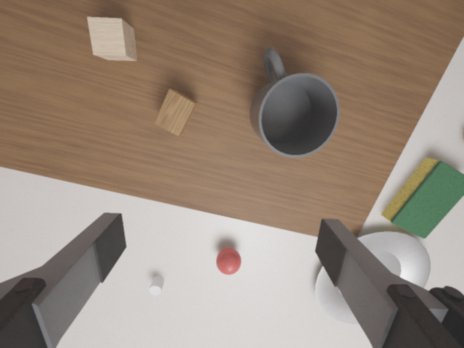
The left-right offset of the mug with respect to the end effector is 9.7 centimeters to the right.
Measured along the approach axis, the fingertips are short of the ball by 17.9 centimeters.
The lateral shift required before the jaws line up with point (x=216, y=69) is 1.1 centimeters to the left.
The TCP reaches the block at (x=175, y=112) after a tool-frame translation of 6.0 centimeters to the left, 4.7 centimeters up and 18.0 centimeters forward.
